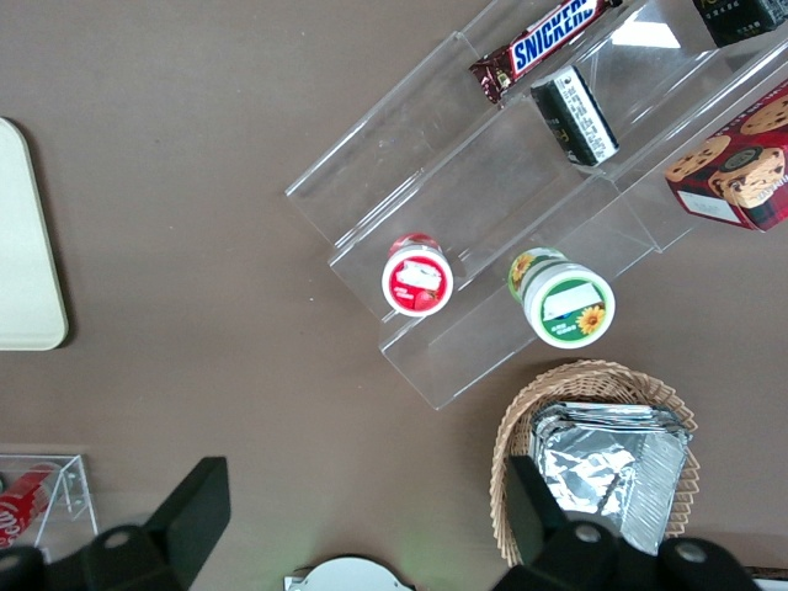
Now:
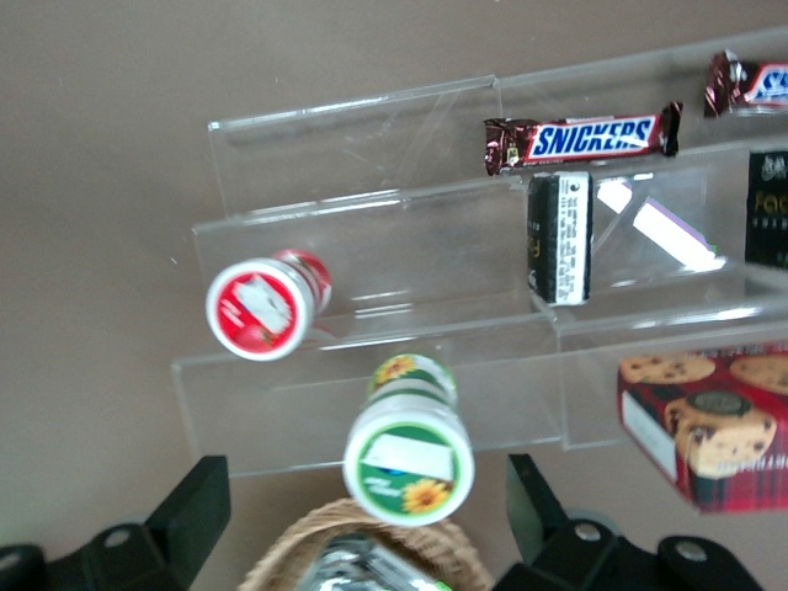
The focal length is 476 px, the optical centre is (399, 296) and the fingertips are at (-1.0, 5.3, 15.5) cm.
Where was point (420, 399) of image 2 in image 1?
[553, 268]
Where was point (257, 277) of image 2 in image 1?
[406, 262]
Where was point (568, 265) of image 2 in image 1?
[592, 133]
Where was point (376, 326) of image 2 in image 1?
[480, 257]
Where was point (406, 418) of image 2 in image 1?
[553, 282]
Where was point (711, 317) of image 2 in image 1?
[714, 101]
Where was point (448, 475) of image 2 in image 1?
[597, 298]
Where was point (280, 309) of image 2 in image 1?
[430, 273]
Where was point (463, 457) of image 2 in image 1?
[600, 282]
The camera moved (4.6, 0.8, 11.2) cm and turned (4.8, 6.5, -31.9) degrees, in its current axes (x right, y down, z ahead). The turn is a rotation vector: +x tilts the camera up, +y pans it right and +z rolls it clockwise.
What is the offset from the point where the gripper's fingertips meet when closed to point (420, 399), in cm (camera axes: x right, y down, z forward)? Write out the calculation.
Match in image 1: (553, 268)
Lens distortion: small
Without the rotation = (553, 268) rotated by (-4.8, -6.5, 31.9) degrees = (480, 375)
Disparity in x = 480 - 420 = 60 px
Pixels from centre = 480 - 399 = 81 px
Depth = (focal length × move right - pixels from centre × move ahead) / disparity = (476 × 4.6 - 81 × 11.2) / 60 = (2189.6 - 907.2) / 60 = 1282.4 / 60 = 21.4 cm
Right of the camera = (x - centre x) × depth / focal length = (420 - 399) × 21.4 / 476 = 0.9 cm
Down from the camera = (y - centre y) × depth / focal length = (399 - 296) × 21.4 / 476 = 4.6 cm
From the fingertips = (right, down, depth) - fingertips = (0.9, 4.6, 21.4) - (-1.0, 5.3, 15.5) = (1.9, -0.7, 5.9) cm
Is that point where the fingertips would close? no
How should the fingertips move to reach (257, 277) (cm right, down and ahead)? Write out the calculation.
Match in image 1: (406, 262)
Lens distortion: small
Without the rotation = (406, 262) rotated by (-4.8, -6.5, 31.9) degrees = (361, 294)
Disparity in x = 361 - 257 = 104 px
Pixels from centre = 361 - 399 = -38 px
Depth = (focal length × move right - pixels from centre × move ahead) / disparity = (476 × 4.6 - (-38) × 11.2) / 104 = (2189.6 - (-425.6)) / 104 = 2615.2 / 104 = 25.1 cm
Right of the camera = (x - centre x) × depth / focal length = (257 - 399) × 25.1 / 476 = -7.5 cm
Down from the camera = (y - centre y) × depth / focal length = (277 - 296) × 25.1 / 476 = -1.0 cm
From the fingertips = (right, down, depth) - fingertips = (-7.5, -1.0, 25.1) - (-1.0, 5.3, 15.5) = (-6.5, -6.3, 9.6) cm
Is that point where the fingertips would close? no
